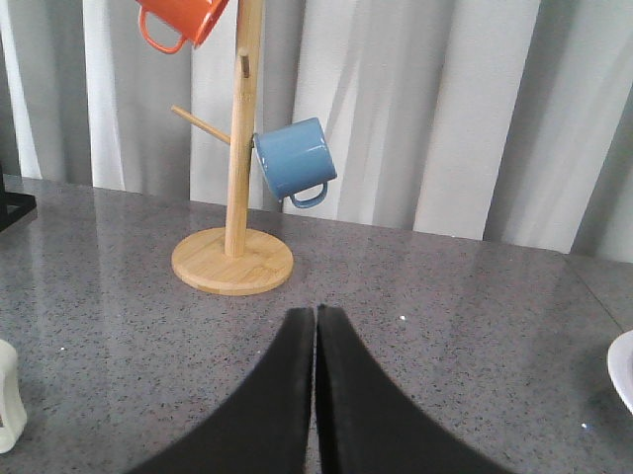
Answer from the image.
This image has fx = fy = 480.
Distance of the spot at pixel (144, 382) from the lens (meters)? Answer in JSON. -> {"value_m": 0.371}
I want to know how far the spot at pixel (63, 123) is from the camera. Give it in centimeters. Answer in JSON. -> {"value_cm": 67.9}
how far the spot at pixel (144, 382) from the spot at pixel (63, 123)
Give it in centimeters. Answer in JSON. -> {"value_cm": 46.2}
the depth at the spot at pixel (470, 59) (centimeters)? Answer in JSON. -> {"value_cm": 57.0}
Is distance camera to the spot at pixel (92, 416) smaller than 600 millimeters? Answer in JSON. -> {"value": true}
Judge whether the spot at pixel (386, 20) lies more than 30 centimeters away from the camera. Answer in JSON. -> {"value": true}
